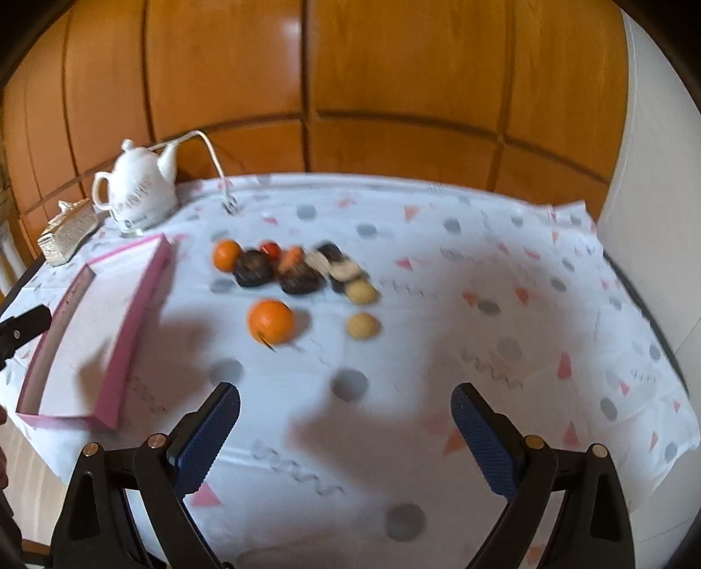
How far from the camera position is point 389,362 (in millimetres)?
222

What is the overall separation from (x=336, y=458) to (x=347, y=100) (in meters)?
0.53

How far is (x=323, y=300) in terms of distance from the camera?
275mm

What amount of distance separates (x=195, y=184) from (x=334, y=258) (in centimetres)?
42.8

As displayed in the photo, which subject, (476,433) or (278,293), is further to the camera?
(278,293)

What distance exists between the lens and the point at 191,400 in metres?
0.18

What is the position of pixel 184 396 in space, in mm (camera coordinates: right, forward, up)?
(-132, 185, -75)

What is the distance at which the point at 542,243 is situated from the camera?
1.277 feet

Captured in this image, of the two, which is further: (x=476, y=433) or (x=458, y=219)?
(x=458, y=219)

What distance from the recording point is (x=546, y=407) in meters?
0.18

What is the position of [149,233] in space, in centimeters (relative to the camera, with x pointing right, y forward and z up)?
(-36.8, 39.9, 13.7)

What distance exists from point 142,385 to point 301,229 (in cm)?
29.2

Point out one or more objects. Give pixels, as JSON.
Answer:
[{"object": "white wall", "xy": [649, 197]}]

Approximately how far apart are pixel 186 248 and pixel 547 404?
479 mm

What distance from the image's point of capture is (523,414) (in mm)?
177

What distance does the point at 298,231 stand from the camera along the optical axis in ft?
1.23

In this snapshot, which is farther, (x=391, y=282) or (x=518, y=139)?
(x=518, y=139)

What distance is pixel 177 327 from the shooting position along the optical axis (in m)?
0.24
